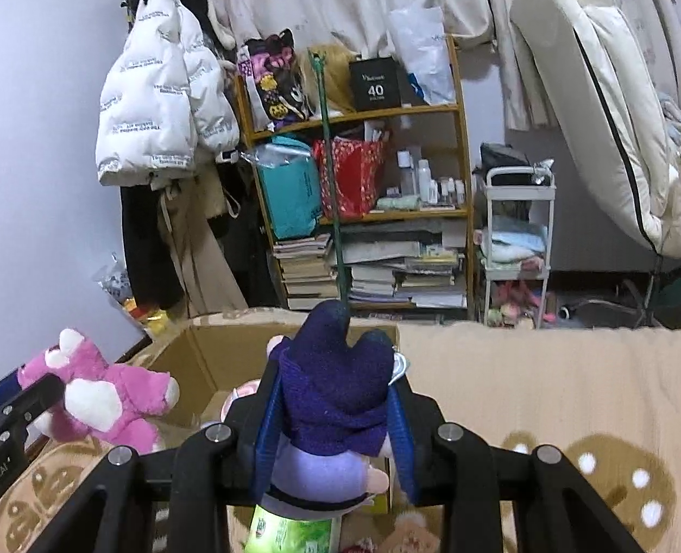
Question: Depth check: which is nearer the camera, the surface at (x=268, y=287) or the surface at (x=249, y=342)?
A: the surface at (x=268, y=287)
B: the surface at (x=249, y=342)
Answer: B

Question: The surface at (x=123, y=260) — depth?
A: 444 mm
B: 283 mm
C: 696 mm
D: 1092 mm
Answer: D

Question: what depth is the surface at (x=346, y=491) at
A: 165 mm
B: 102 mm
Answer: B

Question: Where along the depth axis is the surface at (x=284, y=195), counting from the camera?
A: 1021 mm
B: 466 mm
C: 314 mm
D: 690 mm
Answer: A

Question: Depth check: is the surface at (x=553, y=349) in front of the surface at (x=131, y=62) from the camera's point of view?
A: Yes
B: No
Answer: A

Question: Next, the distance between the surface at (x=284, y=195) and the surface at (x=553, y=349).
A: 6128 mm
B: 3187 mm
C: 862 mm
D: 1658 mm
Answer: C

